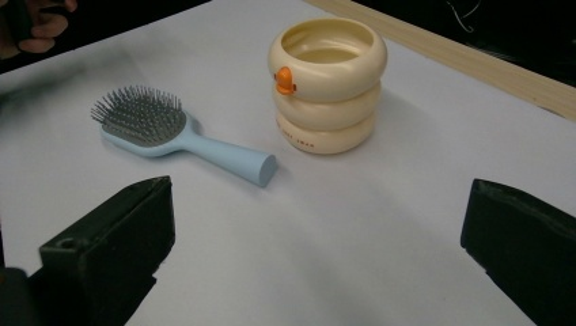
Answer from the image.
| brush pixel | (180, 136) |
| required jaw opening for the cup at (328, 84) | 3.7 inches. |
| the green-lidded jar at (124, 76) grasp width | Not in this picture. |
